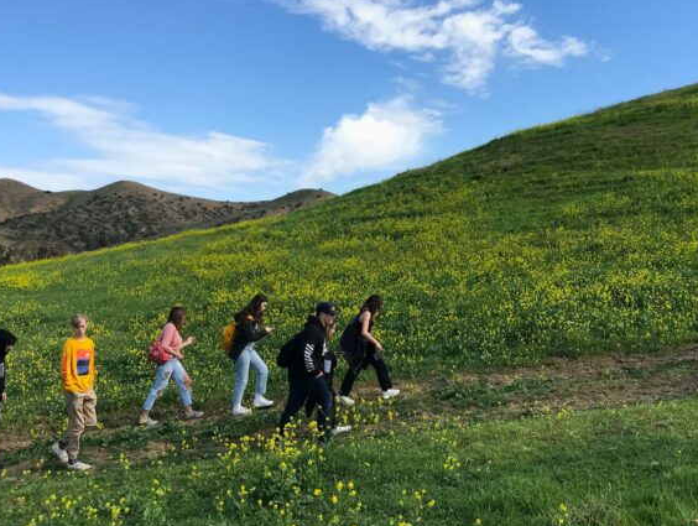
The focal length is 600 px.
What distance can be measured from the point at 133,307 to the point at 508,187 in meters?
22.4

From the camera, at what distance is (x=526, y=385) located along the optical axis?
12274mm

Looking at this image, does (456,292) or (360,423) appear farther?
(456,292)

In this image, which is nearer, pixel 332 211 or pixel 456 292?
pixel 456 292

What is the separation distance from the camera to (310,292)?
74.9 feet

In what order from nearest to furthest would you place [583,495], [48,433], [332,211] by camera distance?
[583,495] < [48,433] < [332,211]

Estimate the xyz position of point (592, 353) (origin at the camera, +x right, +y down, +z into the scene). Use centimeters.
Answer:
(576, 213, 1405)

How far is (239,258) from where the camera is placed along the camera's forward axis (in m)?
31.7

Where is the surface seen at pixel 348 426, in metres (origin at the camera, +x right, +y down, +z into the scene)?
(0.00, 2.82, 10.48)

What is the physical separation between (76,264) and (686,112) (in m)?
42.3

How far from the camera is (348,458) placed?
8.11m

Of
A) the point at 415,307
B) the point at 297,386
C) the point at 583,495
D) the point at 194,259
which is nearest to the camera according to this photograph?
the point at 583,495

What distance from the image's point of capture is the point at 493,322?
16.3 meters

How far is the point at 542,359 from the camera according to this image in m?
14.1

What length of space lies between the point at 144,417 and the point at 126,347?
654cm

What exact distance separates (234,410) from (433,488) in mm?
6227

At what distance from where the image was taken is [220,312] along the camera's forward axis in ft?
71.7

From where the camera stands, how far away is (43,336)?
69.0 feet

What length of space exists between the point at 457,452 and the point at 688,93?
4929 cm

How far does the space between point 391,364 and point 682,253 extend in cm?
1243

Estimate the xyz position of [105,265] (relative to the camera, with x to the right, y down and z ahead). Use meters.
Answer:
(-14.42, 0.12, 36.14)

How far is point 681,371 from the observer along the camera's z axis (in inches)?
476

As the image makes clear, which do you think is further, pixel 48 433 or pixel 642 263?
pixel 642 263
